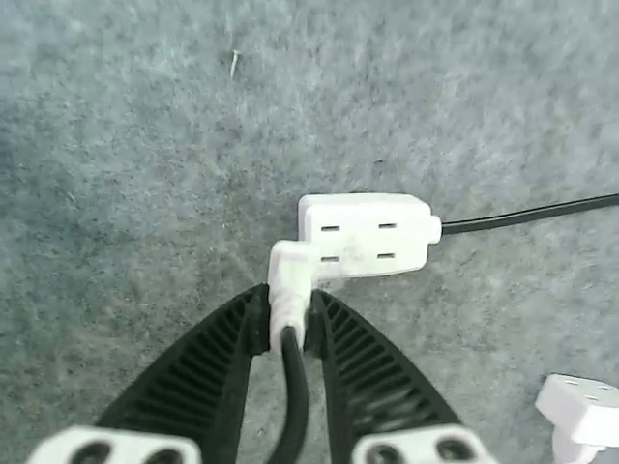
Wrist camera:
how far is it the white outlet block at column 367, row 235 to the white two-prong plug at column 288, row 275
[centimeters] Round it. About 4 centimeters.
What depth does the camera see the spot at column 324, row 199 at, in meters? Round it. About 0.16 meters.
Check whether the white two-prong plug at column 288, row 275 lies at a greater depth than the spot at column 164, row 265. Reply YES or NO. NO.
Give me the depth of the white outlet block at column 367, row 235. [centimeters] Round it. About 16 centimeters.
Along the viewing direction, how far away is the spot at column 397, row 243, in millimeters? About 165 millimeters.
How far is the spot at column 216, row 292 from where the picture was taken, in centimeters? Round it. About 18 centimeters.
